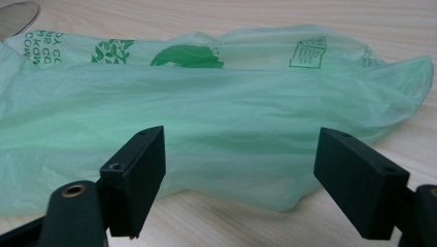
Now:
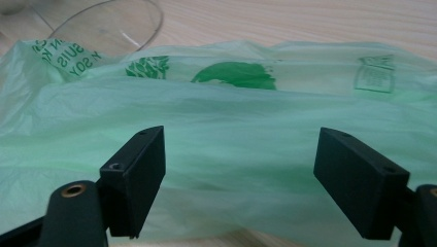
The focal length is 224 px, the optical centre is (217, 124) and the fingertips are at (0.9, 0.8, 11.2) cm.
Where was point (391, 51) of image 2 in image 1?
[325, 34]
